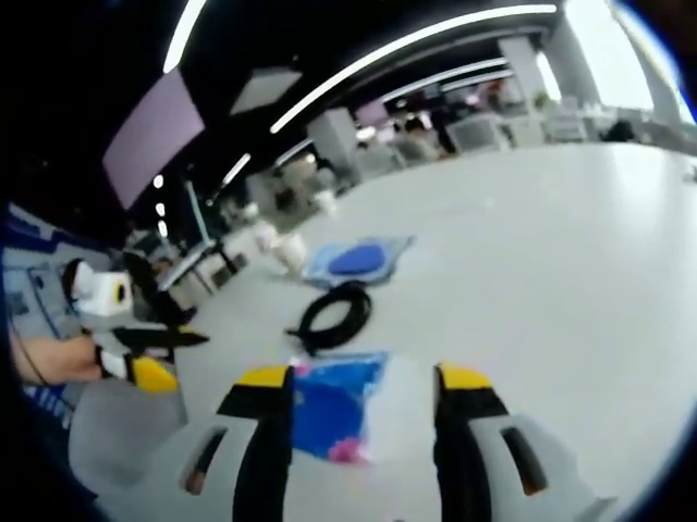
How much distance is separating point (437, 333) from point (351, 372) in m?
0.090

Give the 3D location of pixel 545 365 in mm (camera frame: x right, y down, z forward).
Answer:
(144, 77, 122)

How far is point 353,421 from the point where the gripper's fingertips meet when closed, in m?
0.069

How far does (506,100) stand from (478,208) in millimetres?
4973

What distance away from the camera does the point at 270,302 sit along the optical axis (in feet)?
1.396

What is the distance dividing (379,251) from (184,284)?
1.770 m

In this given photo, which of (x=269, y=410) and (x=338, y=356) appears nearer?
(x=269, y=410)

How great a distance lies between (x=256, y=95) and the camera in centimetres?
246.9

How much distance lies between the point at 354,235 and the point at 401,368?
394 millimetres

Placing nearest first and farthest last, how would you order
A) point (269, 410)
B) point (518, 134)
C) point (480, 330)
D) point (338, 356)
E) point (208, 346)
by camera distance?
point (269, 410), point (480, 330), point (338, 356), point (208, 346), point (518, 134)

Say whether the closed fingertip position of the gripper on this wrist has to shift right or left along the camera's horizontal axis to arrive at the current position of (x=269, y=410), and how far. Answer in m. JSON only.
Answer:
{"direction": "left", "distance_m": 0.042}

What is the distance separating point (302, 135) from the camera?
4.406 metres

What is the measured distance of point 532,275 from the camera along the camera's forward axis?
0.663 feet

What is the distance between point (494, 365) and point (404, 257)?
0.759 feet

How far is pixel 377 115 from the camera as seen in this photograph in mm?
2960

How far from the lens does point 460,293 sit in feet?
0.786

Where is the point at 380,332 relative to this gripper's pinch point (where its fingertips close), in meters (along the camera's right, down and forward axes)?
(0.013, 0.017, 0.117)

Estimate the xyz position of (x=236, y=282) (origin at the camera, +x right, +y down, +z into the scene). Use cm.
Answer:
(-39.6, 5.3, 67.8)

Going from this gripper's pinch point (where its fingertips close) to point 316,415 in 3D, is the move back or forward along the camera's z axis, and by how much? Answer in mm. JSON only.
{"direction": "forward", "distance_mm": 40}

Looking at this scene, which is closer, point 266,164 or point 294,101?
point 294,101

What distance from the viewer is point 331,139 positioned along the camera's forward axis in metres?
4.291

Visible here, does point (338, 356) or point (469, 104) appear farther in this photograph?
point (469, 104)

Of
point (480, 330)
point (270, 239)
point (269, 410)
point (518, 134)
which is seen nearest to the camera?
point (269, 410)

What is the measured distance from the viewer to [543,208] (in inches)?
11.35

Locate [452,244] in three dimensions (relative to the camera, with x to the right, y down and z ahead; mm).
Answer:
(142, -33, 329)

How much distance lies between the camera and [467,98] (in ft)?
11.049

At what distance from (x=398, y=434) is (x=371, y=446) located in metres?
0.022
